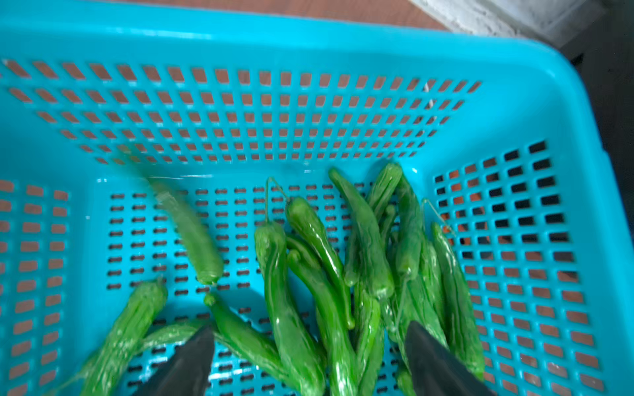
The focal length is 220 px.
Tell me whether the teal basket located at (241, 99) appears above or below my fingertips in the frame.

The teal basket located at (241, 99) appears above the fingertips in the frame.

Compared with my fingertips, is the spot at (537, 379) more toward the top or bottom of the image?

The spot at (537, 379) is nearer the bottom of the image than the fingertips.

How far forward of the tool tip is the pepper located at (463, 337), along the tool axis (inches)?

Approximately 1.5in.

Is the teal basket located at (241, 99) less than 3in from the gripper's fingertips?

nope

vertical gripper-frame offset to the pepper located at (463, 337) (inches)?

2.6in down in the wrist view.

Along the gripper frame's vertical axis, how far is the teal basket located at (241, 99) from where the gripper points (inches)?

It's 3.2in up.

